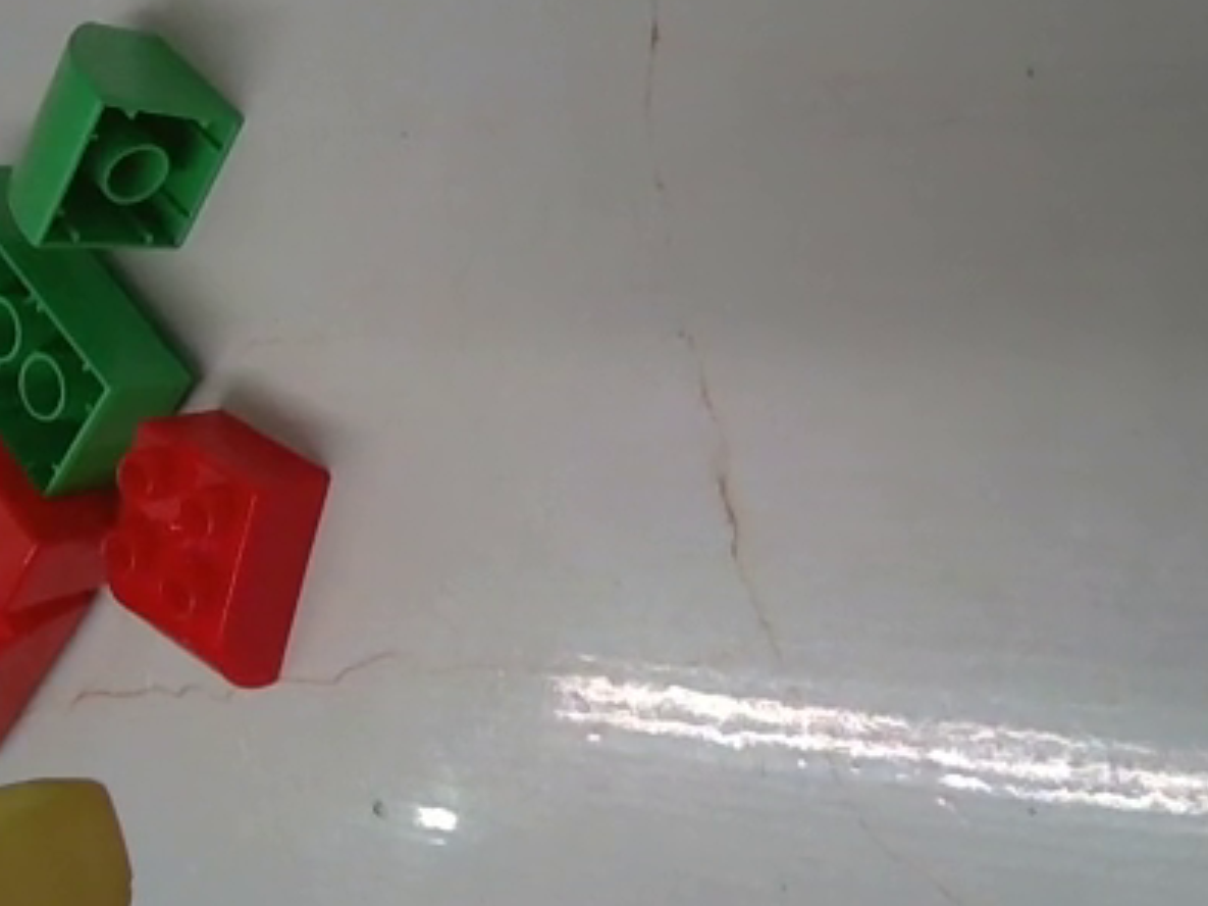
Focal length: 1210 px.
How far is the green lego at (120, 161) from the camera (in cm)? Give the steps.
Actual size ≈ 4.2 cm
Endpoints: (84, 246), (170, 46)
Apparent size = √((170 - 84)² + (246 - 46)²) = 218 px
Distance = focal length · actual size / apparent size = 1210 · 4.2 / 218 = 23.3 cm
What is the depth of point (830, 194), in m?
0.180
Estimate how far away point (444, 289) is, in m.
0.212
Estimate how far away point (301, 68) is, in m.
0.220
